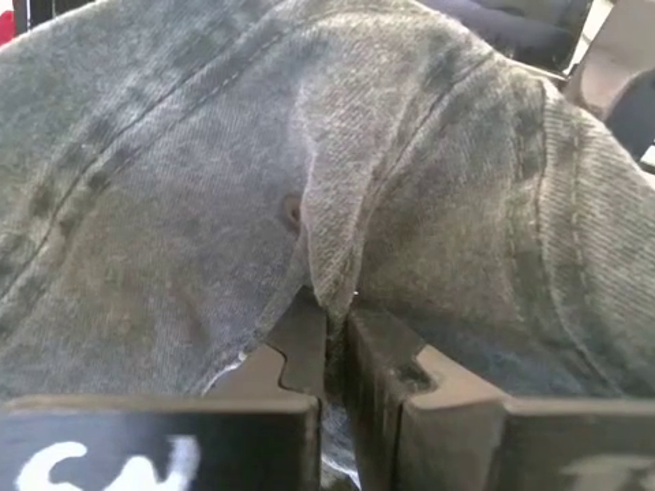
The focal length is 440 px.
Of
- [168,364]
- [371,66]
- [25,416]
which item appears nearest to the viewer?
[25,416]

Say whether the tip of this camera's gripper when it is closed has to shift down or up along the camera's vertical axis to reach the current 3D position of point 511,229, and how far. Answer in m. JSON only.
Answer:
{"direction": "up", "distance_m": 0.022}

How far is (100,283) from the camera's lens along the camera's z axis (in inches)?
4.44

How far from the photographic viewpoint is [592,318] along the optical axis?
0.339 ft

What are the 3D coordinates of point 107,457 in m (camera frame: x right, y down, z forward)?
(-0.017, 0.017, 0.033)

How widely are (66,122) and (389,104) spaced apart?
8.3 centimetres

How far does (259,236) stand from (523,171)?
2.56 inches

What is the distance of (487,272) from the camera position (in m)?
0.107

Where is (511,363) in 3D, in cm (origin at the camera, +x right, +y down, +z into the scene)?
(4.5, 2.9, 11.3)

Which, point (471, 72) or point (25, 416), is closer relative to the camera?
point (25, 416)

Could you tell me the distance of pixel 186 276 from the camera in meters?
0.117

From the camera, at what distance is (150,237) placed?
115 mm

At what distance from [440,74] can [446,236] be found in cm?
3.7

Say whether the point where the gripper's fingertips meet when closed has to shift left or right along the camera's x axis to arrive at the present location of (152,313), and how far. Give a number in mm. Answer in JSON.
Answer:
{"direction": "left", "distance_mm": 47}

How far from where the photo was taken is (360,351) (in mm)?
80

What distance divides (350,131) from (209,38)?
42 millimetres

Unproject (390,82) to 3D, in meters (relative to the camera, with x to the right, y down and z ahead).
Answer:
(0.013, -0.035, 0.096)

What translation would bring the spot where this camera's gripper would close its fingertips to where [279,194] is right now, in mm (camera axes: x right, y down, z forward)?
(-12, -32, 3)

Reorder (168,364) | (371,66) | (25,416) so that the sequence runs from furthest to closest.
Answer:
(168,364)
(371,66)
(25,416)

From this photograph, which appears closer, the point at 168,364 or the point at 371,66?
the point at 371,66

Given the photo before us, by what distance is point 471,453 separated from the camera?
0.046 m

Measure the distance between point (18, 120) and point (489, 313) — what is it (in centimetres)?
12.9

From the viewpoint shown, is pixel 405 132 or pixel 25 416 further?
pixel 405 132

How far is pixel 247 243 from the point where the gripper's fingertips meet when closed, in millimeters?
29

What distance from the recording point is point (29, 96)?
0.107m

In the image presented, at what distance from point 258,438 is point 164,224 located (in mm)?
91

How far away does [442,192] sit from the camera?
0.107 meters
